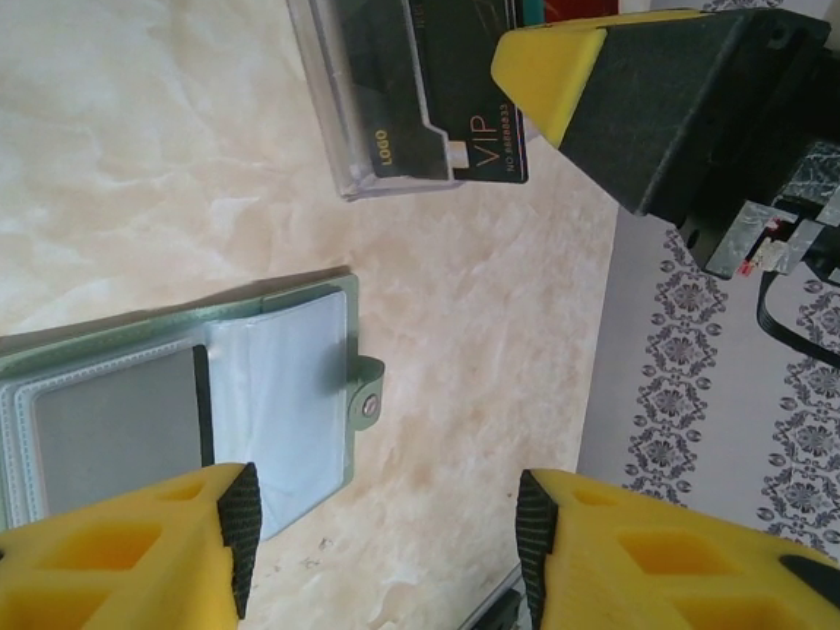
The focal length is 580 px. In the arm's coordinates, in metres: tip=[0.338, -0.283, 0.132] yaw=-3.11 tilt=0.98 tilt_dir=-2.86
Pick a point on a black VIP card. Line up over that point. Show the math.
Black VIP card: at (460, 8)
Spot straight below the gripper: (55, 353)
Gap right in the picture ≈ 0.136 m
Gap up in the picture ≈ 0.105 m
Picture right, in the arm's axes = (cos(yaw), sin(yaw)) = (cos(-3.11), sin(-3.11)) = (-1.000, -0.032)
Picture up, in the arm's axes = (-sin(yaw), cos(yaw)) = (0.032, -1.000)
Move = gap right × picture right + gap up × picture up = 0.136 × (-1.000, -0.032) + 0.105 × (0.032, -1.000) = (-0.133, -0.109) m
New position = tip + move = (0.338, -0.283) + (-0.133, -0.109) = (0.205, -0.392) m
Distance to move = √((-0.133)² + (-0.109)²) = 0.172 m
Lined up before the move (within 0.02 m)? 0.172 ≥ 0.02, so no
